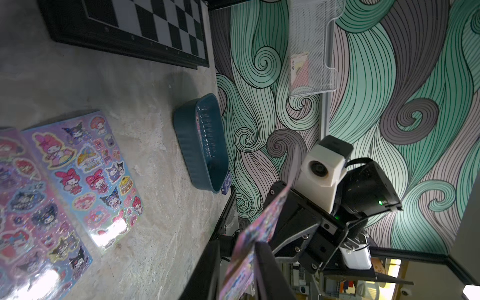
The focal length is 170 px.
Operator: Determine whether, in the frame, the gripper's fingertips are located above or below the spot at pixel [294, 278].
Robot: In the frame, the gripper's fingertips are above the spot at pixel [294, 278].
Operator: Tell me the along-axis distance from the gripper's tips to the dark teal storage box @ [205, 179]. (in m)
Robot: 0.290 metres more.
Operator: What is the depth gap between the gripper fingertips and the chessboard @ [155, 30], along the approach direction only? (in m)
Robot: 0.283 metres forward.
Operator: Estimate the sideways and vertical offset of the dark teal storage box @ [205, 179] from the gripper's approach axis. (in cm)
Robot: The in-plane displacement from the gripper axis to the dark teal storage box @ [205, 179] amounts to 7.9 centimetres left and 16.2 centimetres down.
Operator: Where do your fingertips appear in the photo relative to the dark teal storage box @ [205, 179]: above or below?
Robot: In the photo, the fingertips are below the dark teal storage box @ [205, 179].
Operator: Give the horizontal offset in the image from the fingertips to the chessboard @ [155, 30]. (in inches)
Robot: Close to 5.4 inches left.
